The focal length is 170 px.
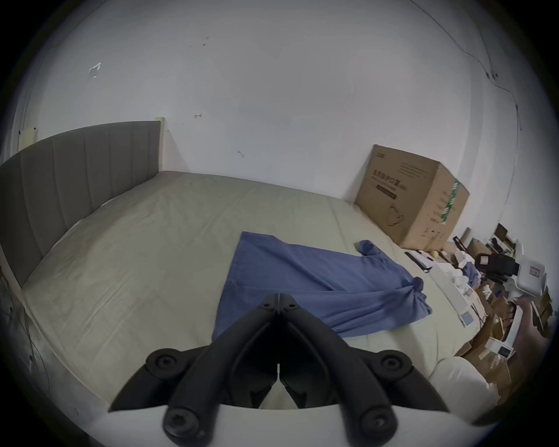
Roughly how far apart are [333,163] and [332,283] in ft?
3.05

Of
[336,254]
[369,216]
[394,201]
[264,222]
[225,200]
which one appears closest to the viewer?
[336,254]

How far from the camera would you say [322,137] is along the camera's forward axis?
0.99 metres

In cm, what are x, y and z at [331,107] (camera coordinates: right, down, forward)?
(34.0, -77.3, 88.0)

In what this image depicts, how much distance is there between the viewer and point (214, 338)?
0.752 ft

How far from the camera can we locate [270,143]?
3.252 feet

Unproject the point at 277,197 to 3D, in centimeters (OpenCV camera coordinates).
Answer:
(-1.6, -14.5, 89.3)

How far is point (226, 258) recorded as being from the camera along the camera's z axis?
0.42 m

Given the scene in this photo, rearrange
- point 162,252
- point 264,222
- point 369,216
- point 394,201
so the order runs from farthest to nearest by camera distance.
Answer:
point 369,216 > point 394,201 > point 264,222 > point 162,252

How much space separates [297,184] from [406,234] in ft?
2.54

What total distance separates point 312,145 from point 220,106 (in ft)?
2.15

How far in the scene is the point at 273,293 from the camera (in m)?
0.34

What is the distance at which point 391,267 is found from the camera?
515 millimetres

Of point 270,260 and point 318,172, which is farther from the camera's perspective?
point 318,172

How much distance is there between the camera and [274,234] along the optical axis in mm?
568

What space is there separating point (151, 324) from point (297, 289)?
323mm

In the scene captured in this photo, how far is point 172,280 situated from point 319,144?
1093 millimetres

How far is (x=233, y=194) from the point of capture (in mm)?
804

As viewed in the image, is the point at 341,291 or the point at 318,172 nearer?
the point at 341,291

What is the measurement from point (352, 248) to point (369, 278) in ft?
0.55

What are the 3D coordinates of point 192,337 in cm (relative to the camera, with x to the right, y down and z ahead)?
(-15.3, 19.8, 21.8)

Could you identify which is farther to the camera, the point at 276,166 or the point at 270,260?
the point at 276,166

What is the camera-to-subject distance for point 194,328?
0.23m
